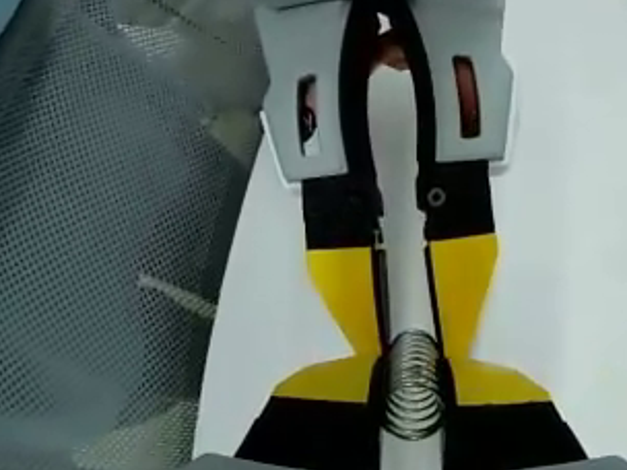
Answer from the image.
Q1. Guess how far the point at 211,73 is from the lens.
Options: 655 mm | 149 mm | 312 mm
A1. 312 mm

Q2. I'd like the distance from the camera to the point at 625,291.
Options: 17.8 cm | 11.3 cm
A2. 17.8 cm

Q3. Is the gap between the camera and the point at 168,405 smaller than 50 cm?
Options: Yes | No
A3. Yes

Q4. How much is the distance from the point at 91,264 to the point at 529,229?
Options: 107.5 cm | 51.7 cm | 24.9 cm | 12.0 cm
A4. 24.9 cm

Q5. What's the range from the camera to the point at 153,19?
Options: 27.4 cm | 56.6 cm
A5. 27.4 cm

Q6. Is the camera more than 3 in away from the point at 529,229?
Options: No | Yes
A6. Yes

